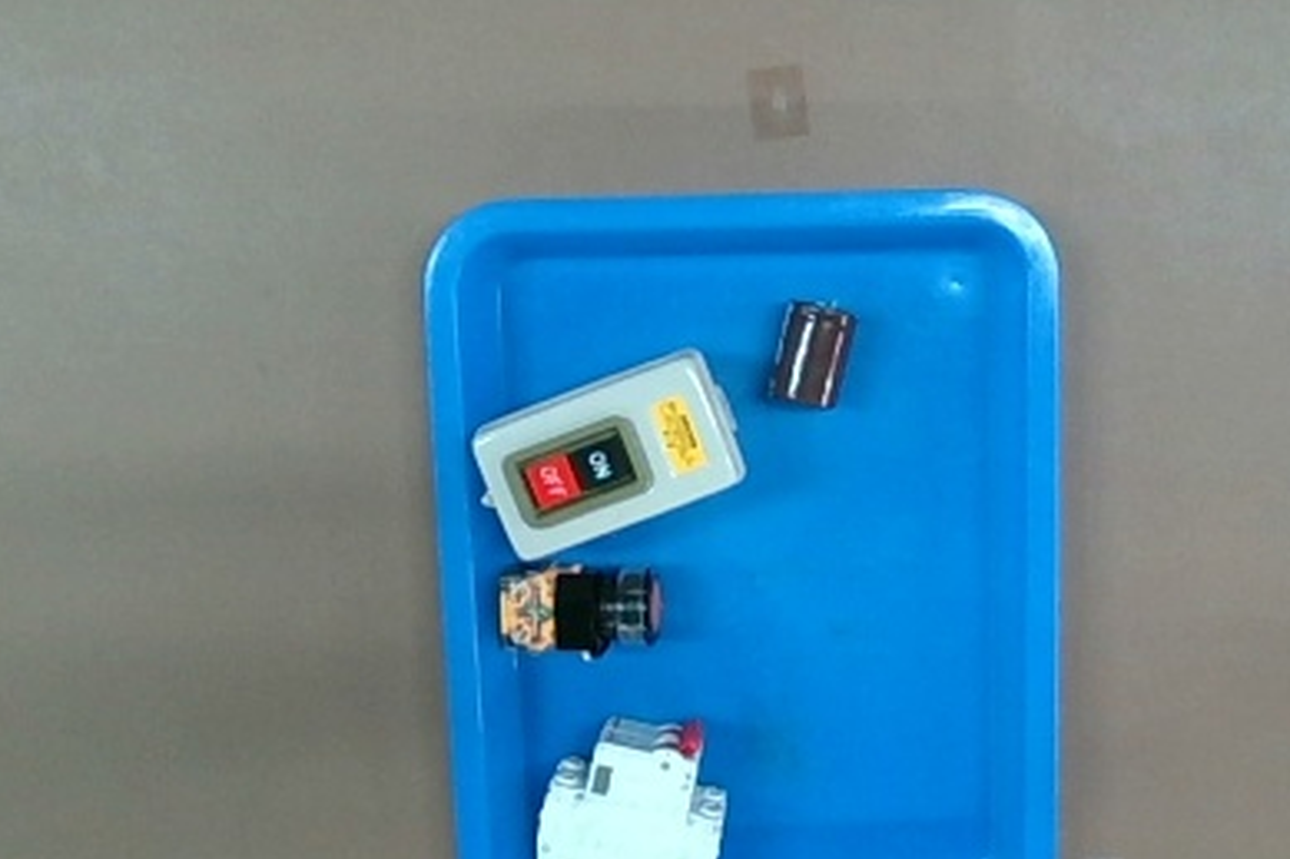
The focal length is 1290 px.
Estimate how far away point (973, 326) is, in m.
0.56
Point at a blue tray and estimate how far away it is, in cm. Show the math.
Position in the image: (860, 598)
Edge pixels: (441, 580), (1055, 567)
Size in the image = √((1055 - 441)² + (580 - 567)²) = 614 px
True size ≈ 26.1 cm
Depth = focal length × true size / size in the image = 1290 × 26.1 / 614 = 54.8 cm
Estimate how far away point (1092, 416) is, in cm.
56.9
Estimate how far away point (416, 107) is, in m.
0.55
